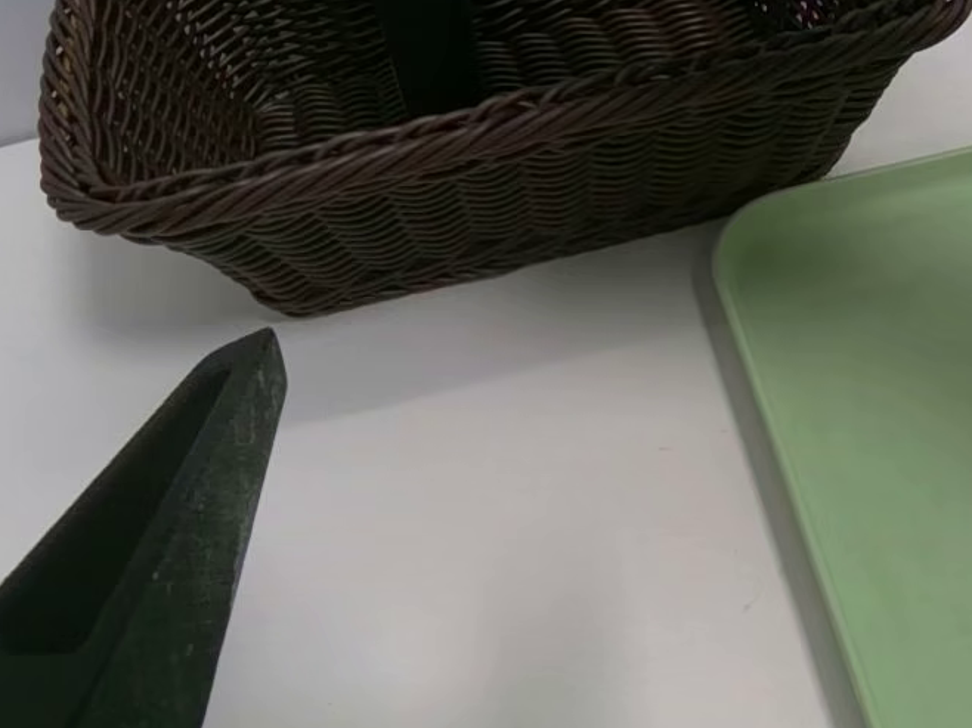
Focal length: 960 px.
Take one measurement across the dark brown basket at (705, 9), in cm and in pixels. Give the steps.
Real size: about 27.5 cm
Opposite edges: (43, 83), (888, 83)
Size in pixels = 888 - 43 = 845 px
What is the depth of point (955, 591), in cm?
27.6
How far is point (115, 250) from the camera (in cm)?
41.8
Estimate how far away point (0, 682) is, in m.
0.07
